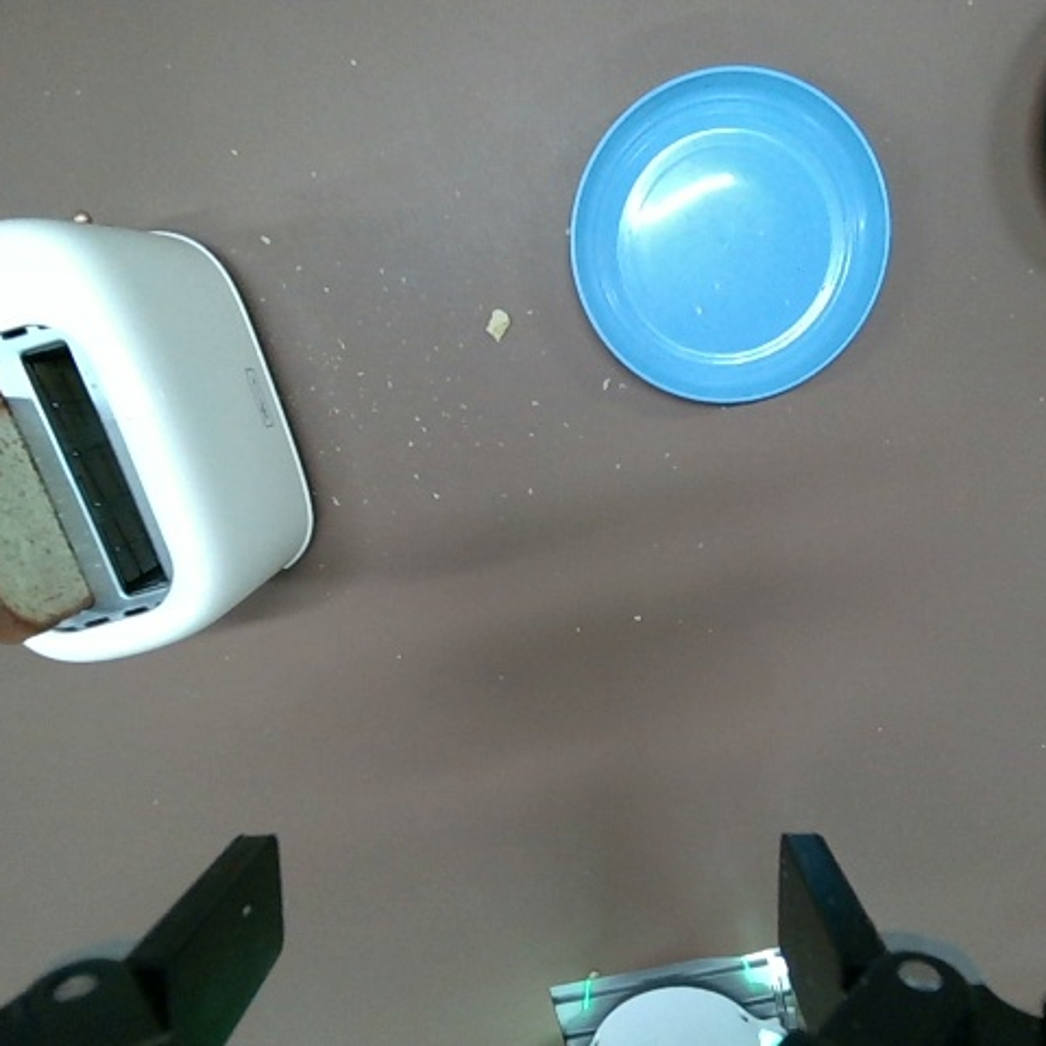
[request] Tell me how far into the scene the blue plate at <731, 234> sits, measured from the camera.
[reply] ~0.537 m.
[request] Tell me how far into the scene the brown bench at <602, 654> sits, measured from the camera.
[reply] ~0.620 m.
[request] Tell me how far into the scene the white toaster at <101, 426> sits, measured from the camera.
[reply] ~0.446 m.
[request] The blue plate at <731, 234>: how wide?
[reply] ~0.200 m.
